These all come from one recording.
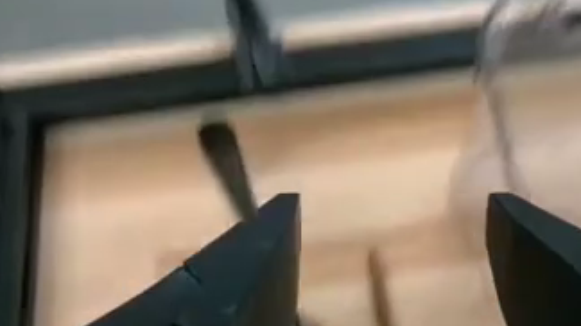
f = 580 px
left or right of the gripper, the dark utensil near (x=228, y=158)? Left
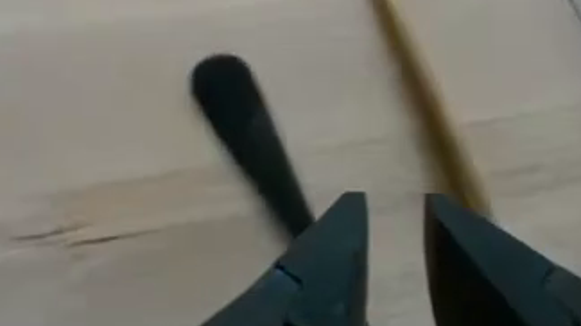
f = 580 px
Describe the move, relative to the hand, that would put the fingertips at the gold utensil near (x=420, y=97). 1.1 centimetres to the right; 0.3 centimetres up; 6.7 centimetres forward
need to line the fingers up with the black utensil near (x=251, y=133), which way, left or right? Left
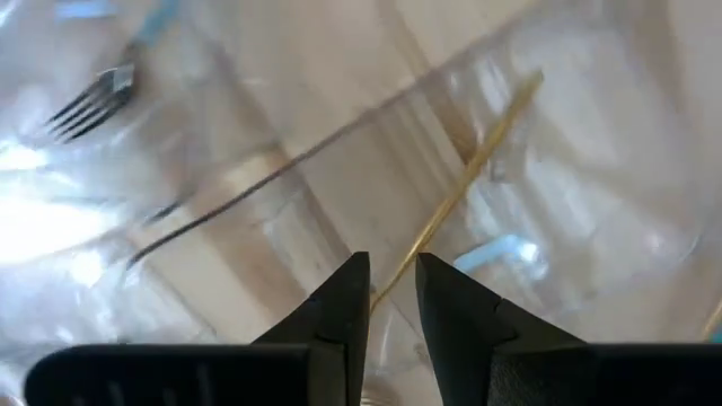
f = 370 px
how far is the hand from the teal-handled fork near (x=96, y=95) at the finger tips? 24.4 centimetres
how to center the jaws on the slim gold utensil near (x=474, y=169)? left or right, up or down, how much 5.2 centimetres to the right; 0.4 centimetres up
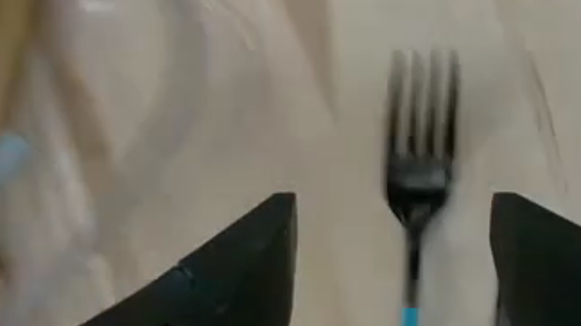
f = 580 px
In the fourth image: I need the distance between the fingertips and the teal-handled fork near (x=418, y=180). 11.7 centimetres
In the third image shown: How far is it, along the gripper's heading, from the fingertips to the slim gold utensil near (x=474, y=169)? 10.6 centimetres
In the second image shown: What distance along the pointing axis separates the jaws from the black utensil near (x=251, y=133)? 5.1 centimetres
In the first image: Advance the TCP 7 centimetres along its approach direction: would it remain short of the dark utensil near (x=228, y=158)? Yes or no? Yes
